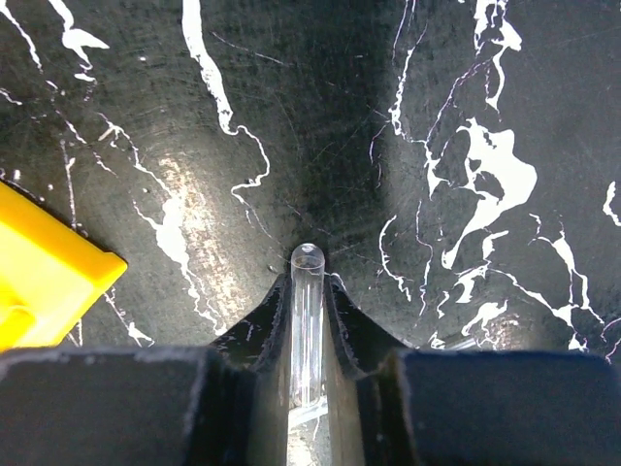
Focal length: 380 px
Question: Depth-wise, the spot at (27, 36) or the spot at (574, 177): which comes first?
Answer: spot at (27, 36)

Question: Depth to the spot at (513, 119), please. Measure in metres.
Answer: 0.131

Question: Is the spot at (194, 73) nearer to the camera than the spot at (499, 246), or the other way round?
Answer: spot at (194, 73)

